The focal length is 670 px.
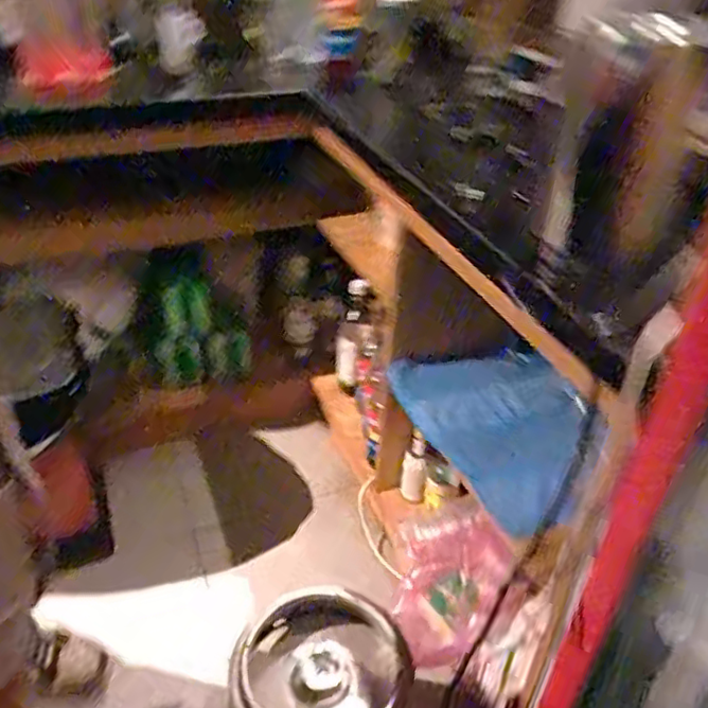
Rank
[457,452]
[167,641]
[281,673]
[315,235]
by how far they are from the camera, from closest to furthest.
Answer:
1. [281,673]
2. [457,452]
3. [167,641]
4. [315,235]

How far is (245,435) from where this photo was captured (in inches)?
64.41

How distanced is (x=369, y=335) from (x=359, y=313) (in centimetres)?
5.2

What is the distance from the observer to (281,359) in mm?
1630

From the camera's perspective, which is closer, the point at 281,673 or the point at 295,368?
the point at 281,673

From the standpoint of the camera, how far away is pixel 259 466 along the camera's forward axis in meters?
1.60

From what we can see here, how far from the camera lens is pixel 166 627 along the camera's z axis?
1.24 m

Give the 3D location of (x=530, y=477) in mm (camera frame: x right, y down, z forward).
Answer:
(257, 180, 982)

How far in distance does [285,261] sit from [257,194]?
0.519ft

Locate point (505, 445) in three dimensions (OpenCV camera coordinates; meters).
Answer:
(0.228, 0.139, 1.019)

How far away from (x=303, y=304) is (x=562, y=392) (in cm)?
73.9

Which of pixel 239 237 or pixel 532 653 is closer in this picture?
pixel 532 653

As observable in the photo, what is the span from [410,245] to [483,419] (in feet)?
1.13

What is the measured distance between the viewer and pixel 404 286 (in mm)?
1278

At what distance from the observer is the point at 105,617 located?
4.067ft

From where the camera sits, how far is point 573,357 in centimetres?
67.0

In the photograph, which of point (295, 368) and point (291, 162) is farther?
point (295, 368)

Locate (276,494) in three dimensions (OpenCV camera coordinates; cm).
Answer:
(-18.1, 32.6, 156.7)

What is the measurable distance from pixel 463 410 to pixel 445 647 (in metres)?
0.38

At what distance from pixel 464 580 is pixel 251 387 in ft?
2.57

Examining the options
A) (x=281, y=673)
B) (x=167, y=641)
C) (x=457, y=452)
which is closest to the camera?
(x=281, y=673)

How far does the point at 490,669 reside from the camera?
101.0 cm

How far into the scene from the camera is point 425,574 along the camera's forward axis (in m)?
1.13
